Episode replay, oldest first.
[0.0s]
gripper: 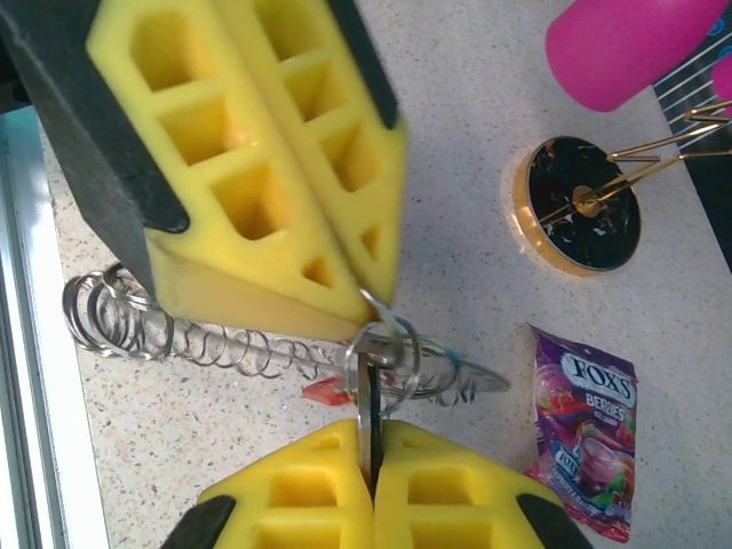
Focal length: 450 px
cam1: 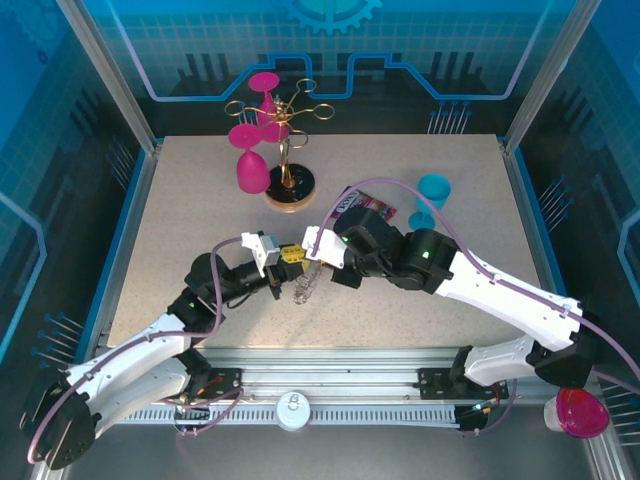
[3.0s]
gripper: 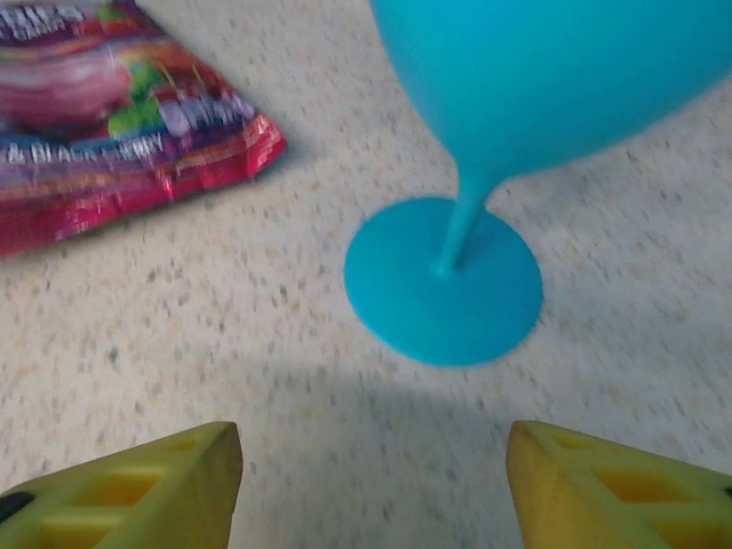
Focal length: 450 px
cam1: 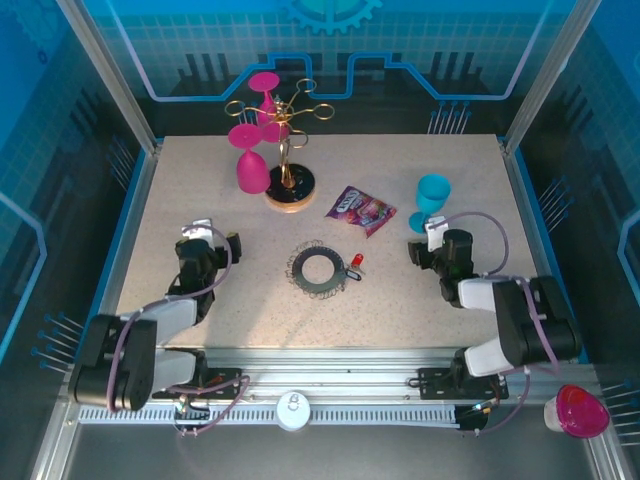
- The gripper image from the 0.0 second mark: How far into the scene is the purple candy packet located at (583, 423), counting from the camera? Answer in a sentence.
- The purple candy packet located at (583, 423) has a depth from the camera of 37 centimeters.
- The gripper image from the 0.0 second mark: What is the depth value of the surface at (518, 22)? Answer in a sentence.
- In camera coordinates, the surface at (518, 22) has a depth of 54 centimeters.
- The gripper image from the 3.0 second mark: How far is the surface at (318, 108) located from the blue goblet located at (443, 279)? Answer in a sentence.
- The estimated distance from the blue goblet located at (443, 279) to the surface at (318, 108) is 11 centimeters.
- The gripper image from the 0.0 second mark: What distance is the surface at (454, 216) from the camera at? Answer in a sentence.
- Relative to the camera, the surface at (454, 216) sits at a depth of 44 centimeters.
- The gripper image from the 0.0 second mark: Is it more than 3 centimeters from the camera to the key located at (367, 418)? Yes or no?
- Yes.
